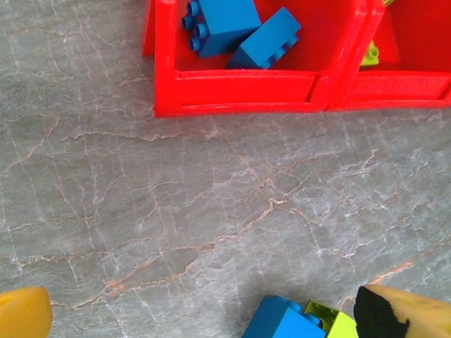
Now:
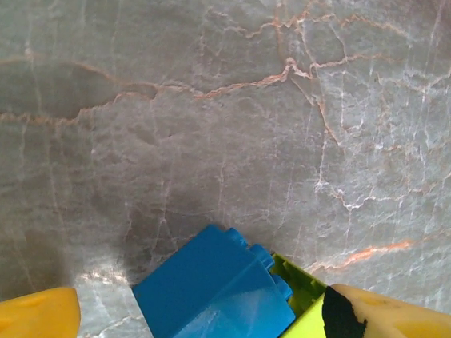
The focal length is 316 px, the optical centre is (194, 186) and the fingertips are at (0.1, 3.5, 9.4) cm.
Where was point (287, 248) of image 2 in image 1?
[317, 295]
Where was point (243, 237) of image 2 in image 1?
[285, 298]
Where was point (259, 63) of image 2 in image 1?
[256, 209]
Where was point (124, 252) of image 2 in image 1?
[226, 326]
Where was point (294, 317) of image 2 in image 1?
[323, 332]
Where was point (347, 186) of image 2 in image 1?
[339, 245]
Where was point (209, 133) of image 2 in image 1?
[245, 252]
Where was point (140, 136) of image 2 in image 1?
[214, 267]
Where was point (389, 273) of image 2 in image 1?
[405, 288]
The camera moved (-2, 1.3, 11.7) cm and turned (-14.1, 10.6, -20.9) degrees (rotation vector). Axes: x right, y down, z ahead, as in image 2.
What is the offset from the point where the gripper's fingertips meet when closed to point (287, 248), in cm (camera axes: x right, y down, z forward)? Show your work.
Match in image 1: (317, 295)
Lens distortion: small
With the camera's turn undone = (317, 295) rotated by (14.1, -10.6, 20.9) degrees = (221, 234)
Shift in x = 221 − 287 = -66 px
Pixels from centre = 221 − 194 = 27 px
Depth = (focal length × move right − pixels from centre × move ahead) / shift = (316 × (-2) − 27 × 11.7) / (-66) = (-632 − 315.9) / (-66) = -947.9 / (-66) = 14.4 cm
Right of the camera = (x − centre x) × depth / focal length = (287 − 194) × 14.4 / 316 = 4.2 cm
Down from the camera = (y − centre y) × depth / focal length = (248 − 186) × 14.4 / 316 = 2.8 cm
From the fingertips = (right, down, depth) − fingertips = (4.2, 2.8, 14.4) − (0.1, 3.5, 9.4) = (4.1, -0.7, 5.0) cm
Between the fingers? no
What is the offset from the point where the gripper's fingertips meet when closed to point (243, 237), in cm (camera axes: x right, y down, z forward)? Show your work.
Match in image 1: (285, 298)
Lens distortion: small
With the camera's turn undone = (285, 298) rotated by (14.1, -10.6, 20.9) degrees = (193, 228)
Shift in x = 193 − 243 = -50 px
Pixels from centre = 193 − 194 = -1 px
Depth = (focal length × move right − pixels from centre × move ahead) / shift = (316 × (-2) − (-1) × 11.7) / (-50) = (-632 − (-11.7)) / (-50) = -620.3 / (-50) = 12.4 cm
Right of the camera = (x − centre x) × depth / focal length = (243 − 194) × 12.4 / 316 = 1.9 cm
Down from the camera = (y − centre y) × depth / focal length = (237 − 186) × 12.4 / 316 = 2.0 cm
From the fingertips = (right, down, depth) − fingertips = (1.9, 2.0, 12.4) − (0.1, 3.5, 9.4) = (1.8, -1.5, 3.0) cm
Between the fingers? no
